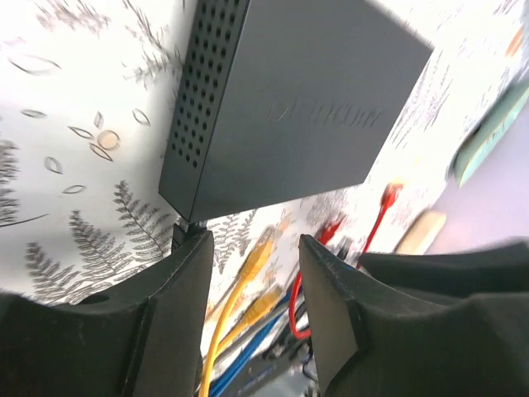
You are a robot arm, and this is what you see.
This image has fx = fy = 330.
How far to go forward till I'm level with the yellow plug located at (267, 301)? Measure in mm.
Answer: 33 millimeters along the approach axis.
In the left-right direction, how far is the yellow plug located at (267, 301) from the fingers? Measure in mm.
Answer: I'd say 9 millimeters to the right.
